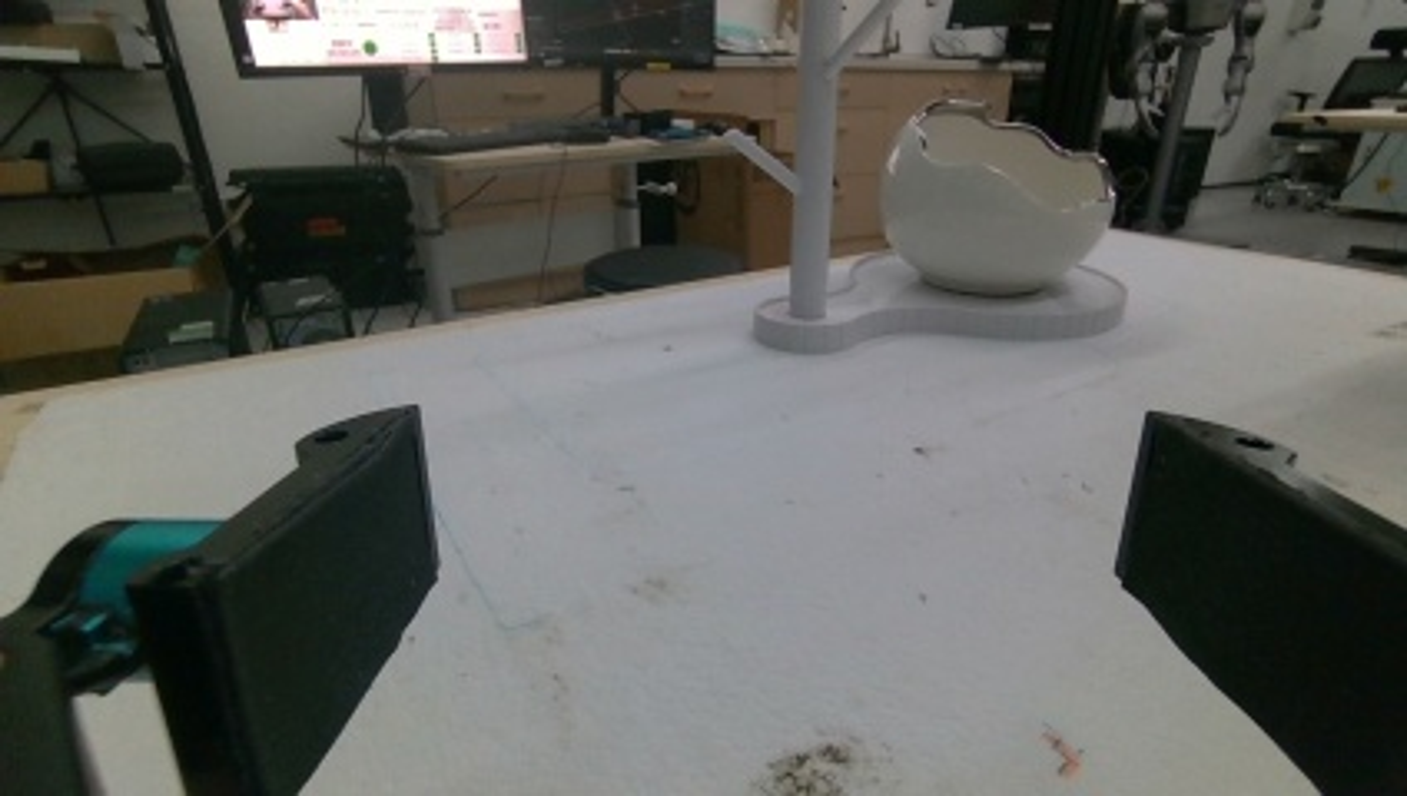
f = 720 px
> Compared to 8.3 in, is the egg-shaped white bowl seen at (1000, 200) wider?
nope
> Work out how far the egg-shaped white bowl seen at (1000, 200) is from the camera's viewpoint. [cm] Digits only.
38.6
